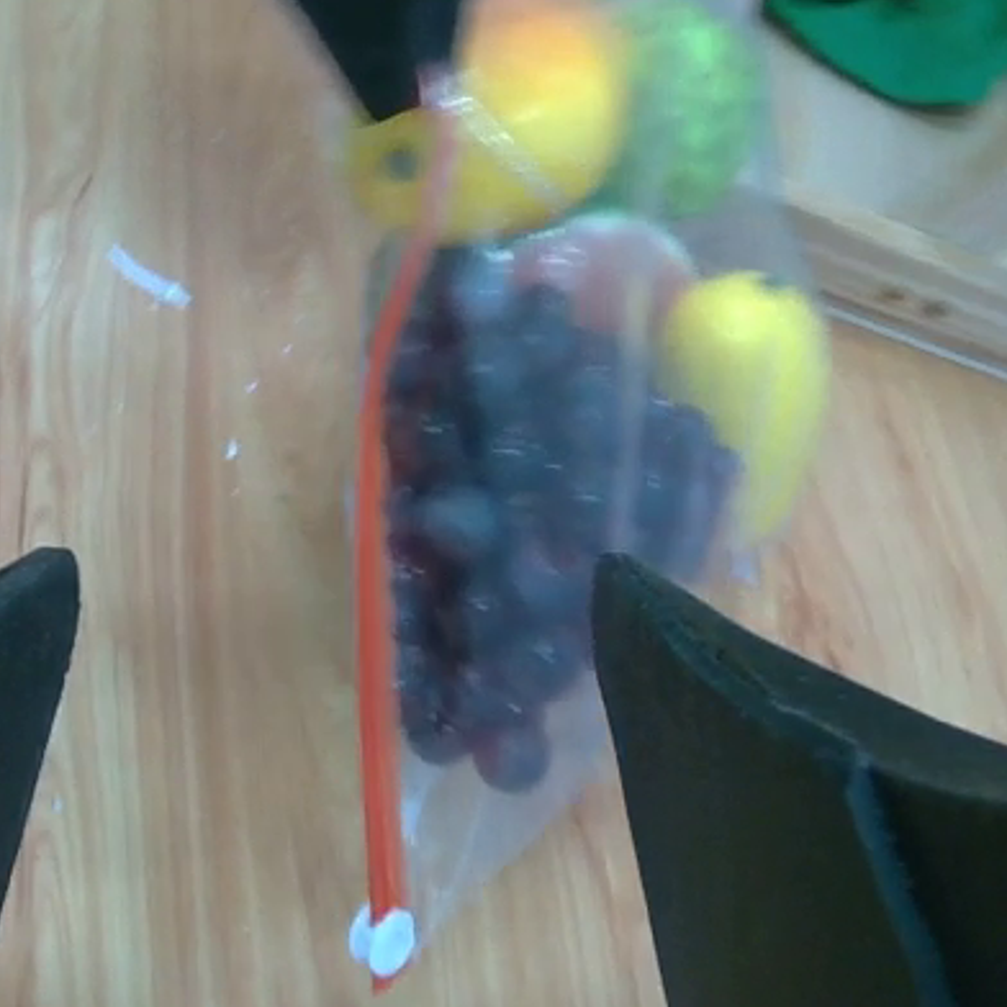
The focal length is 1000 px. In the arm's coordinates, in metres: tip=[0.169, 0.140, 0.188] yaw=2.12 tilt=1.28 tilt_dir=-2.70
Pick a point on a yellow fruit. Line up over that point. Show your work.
Yellow fruit: pixel (743, 340)
Spot straight below the gripper: (158, 726)
Error right in the image ≈ 0.151 m
Error up in the image ≈ 0.105 m
Image right, in the arm's axes = (cos(yaw), sin(yaw)) = (cos(2.12), sin(2.12)) = (-0.522, 0.853)
Image up, in the arm's axes = (-sin(yaw), cos(yaw)) = (-0.853, -0.522)
Move = error right · image right + error up · image up = 0.151 · (-0.522, 0.853) + 0.105 · (-0.853, -0.522) = (-0.168, 0.074) m
Goal = tip + move = (0.169, 0.140) + (-0.168, 0.074) = (0.001, 0.214) m
Distance to move = √((-0.168)² + 0.074²) = 0.184 m
Lined up to begin with (within 0.02 m)? 0.184 ≥ 0.02, so no
